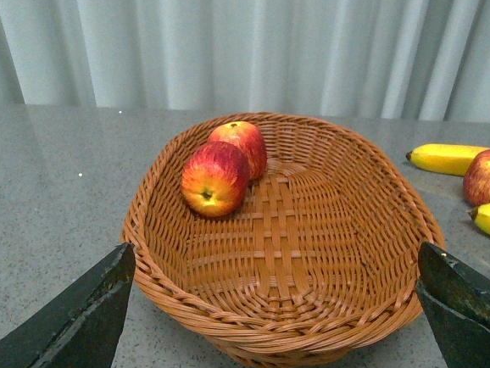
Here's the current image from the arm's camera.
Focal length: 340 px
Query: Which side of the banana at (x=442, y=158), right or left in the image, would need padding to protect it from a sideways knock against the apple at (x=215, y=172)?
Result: Left.
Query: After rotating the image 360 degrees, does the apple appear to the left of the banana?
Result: Yes.
